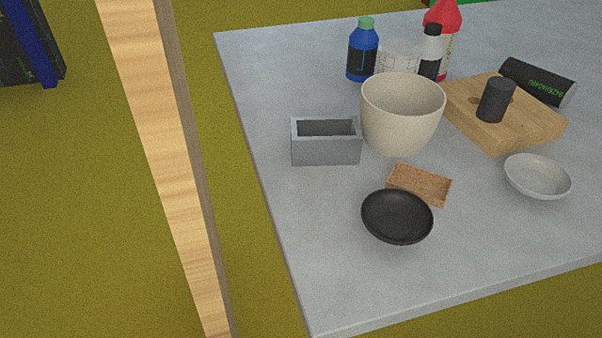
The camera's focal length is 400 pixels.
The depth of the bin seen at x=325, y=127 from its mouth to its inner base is 43 millimetres.
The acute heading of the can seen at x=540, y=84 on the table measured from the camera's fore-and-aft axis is 42 deg.
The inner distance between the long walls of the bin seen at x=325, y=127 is 41 millimetres.
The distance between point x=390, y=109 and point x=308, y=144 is 196 millimetres.
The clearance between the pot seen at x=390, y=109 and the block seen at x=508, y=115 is 57 millimetres.
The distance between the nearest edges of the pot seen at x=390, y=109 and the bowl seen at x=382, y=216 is 86 millimetres.
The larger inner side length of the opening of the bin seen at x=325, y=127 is 88 millimetres.
